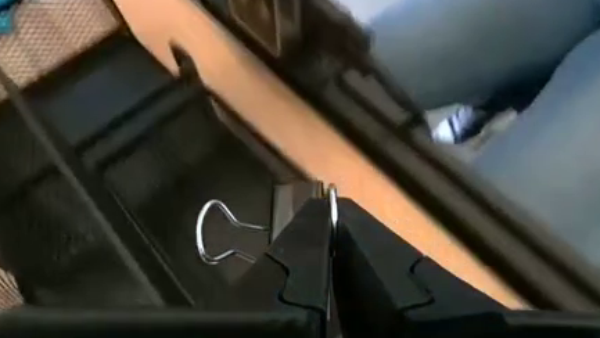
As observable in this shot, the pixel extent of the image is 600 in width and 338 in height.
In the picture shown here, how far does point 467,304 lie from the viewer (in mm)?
62

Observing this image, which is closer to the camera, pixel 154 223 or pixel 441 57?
pixel 154 223

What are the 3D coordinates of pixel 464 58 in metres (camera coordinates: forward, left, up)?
(0.412, -0.152, 0.102)

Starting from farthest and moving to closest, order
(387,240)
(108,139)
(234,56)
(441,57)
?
(441,57) → (234,56) → (108,139) → (387,240)

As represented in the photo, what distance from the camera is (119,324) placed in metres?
0.035

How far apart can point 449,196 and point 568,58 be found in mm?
280

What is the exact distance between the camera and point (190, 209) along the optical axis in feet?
0.647

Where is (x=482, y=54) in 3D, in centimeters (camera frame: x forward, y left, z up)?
(41.0, -16.8, 10.5)

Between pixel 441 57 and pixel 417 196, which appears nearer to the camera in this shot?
pixel 417 196

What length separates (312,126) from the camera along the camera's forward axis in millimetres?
213

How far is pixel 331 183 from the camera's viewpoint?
0.637 ft

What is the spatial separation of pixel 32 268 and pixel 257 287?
0.167 metres

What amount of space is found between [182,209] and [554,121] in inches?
11.21

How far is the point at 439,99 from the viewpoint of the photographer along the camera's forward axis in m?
0.435

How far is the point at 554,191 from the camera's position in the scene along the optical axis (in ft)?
1.044

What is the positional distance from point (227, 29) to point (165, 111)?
0.064 metres

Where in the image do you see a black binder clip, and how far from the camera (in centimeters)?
(236, 233), 19.0 centimeters

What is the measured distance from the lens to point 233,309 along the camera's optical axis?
0.057 metres
